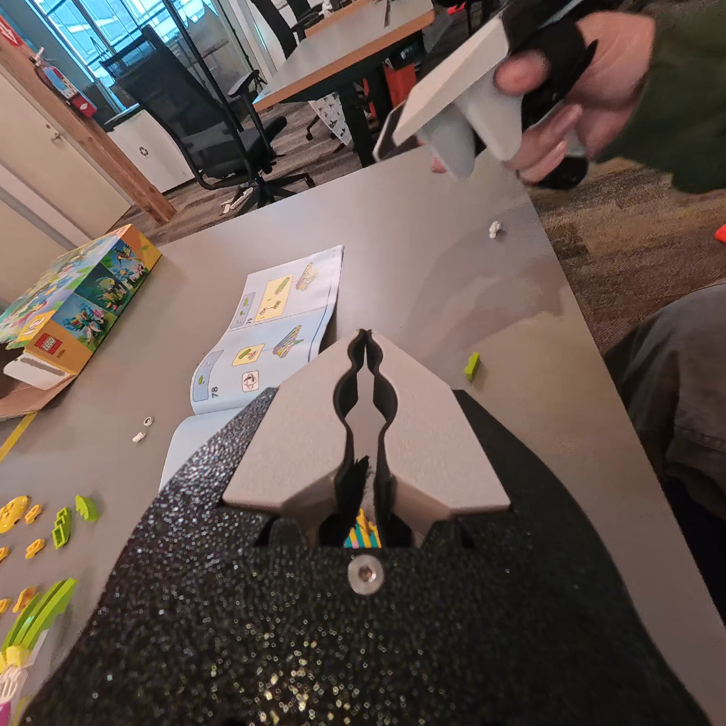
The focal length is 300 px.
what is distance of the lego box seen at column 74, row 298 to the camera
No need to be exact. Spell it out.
Four hundred two millimetres
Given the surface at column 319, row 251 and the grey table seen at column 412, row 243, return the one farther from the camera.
The surface at column 319, row 251
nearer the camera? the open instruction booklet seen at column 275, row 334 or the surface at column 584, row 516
The surface at column 584, row 516
